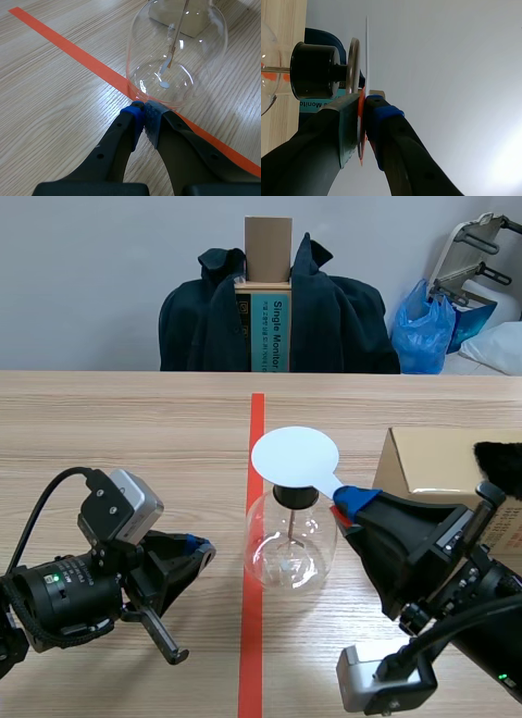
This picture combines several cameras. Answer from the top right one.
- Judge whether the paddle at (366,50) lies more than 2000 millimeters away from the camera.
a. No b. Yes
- a
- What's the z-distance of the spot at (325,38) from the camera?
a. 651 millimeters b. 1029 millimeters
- a
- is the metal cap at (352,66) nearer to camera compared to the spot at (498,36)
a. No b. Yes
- b
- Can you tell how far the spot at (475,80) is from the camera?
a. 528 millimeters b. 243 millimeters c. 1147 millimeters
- c
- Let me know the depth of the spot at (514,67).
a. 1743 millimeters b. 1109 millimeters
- b
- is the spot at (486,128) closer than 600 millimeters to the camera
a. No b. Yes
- a
